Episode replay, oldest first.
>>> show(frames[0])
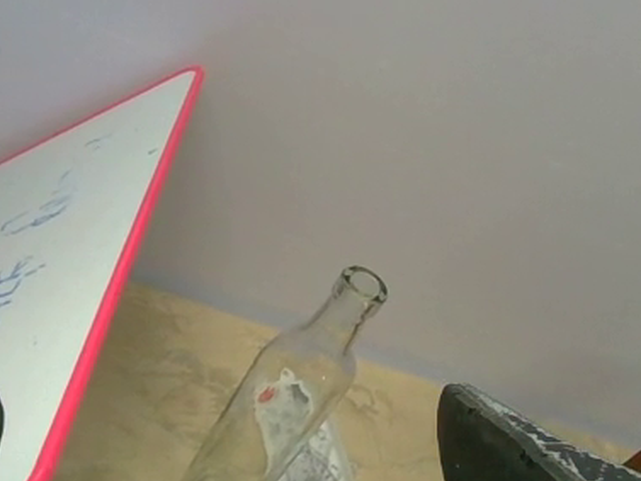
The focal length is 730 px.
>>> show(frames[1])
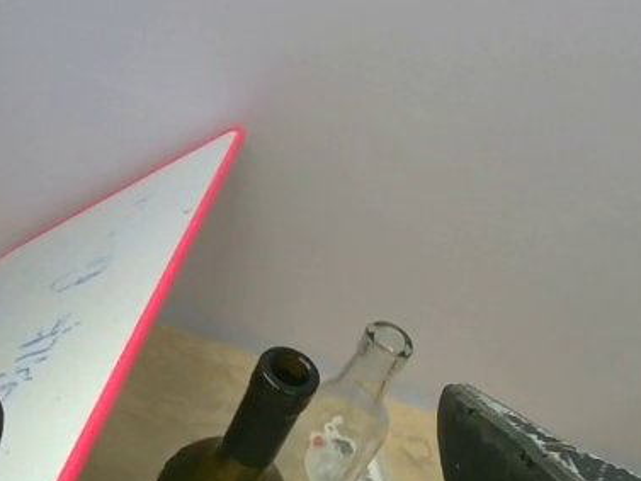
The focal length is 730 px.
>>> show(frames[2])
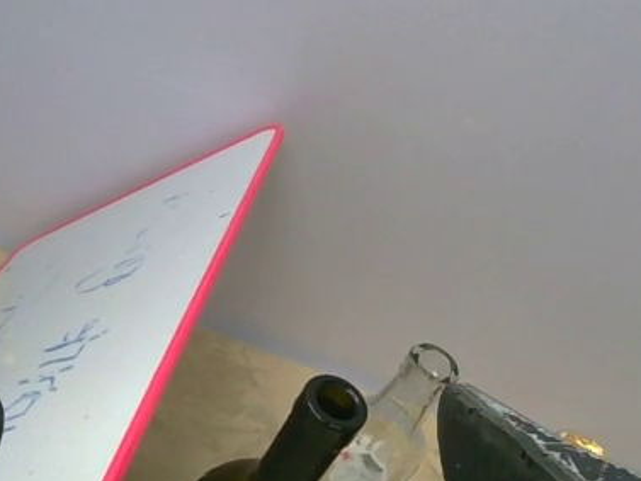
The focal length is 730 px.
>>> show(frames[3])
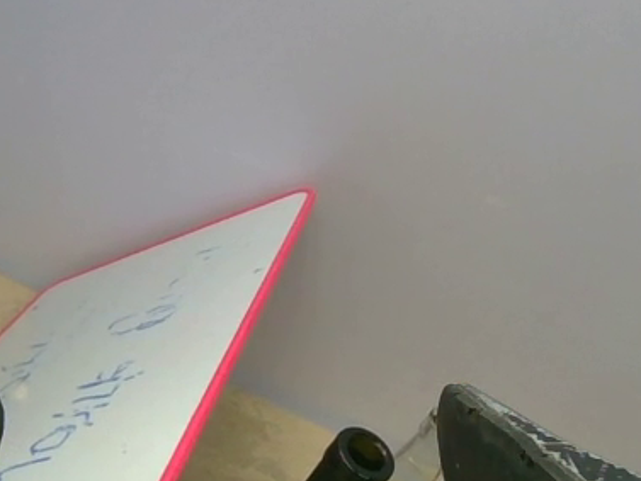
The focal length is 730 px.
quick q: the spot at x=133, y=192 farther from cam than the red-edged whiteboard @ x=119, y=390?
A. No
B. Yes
B.
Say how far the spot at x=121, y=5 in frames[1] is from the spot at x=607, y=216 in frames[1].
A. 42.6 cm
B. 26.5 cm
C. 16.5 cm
A.
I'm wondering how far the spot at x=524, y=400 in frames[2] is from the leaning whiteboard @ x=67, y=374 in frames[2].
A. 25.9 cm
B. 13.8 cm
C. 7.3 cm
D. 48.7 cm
D.
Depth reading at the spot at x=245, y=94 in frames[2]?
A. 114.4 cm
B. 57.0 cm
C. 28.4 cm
B.
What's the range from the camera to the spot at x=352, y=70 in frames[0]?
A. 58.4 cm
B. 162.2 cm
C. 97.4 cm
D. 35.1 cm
A.
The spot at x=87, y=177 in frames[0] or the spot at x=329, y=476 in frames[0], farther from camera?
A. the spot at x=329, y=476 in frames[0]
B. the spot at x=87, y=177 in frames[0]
A.
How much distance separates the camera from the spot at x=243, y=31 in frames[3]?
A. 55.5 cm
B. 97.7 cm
A.
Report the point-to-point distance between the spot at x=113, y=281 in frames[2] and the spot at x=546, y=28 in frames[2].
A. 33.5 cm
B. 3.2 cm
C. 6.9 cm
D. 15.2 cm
A.
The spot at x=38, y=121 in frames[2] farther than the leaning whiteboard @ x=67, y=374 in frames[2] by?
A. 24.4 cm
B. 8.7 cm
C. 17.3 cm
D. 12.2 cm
A.
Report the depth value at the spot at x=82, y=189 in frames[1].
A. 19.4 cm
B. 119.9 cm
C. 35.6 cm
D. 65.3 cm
D.
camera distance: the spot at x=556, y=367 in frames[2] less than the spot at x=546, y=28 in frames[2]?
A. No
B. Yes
A.
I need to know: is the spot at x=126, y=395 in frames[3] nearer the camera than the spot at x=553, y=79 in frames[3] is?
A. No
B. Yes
B.
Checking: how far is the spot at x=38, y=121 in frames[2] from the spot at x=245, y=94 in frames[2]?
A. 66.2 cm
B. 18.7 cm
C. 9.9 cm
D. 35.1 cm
B.
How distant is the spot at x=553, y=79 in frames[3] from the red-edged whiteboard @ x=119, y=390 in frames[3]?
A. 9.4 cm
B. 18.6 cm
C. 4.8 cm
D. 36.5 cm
D.
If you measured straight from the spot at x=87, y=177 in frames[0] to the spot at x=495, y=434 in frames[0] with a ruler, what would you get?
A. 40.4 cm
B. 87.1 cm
A.
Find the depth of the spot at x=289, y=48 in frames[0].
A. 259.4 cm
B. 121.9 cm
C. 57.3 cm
C.
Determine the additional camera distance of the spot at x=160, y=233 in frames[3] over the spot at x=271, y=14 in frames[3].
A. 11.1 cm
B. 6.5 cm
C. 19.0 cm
A.
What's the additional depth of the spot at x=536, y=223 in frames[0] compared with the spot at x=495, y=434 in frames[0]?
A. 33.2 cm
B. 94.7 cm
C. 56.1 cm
C.
